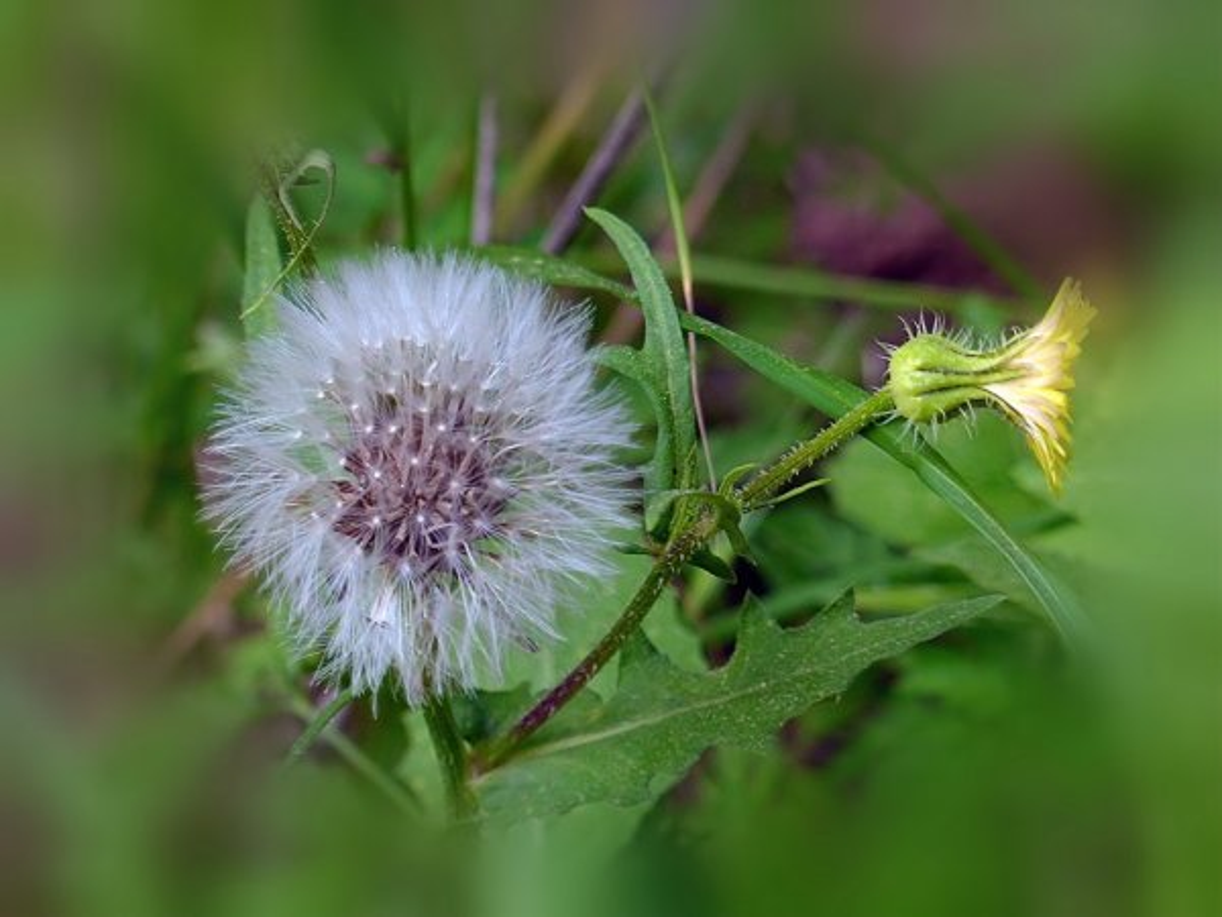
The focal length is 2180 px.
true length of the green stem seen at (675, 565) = 4.3 cm.
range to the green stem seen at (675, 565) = 16.9 cm.
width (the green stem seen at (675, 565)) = 0.2 cm.
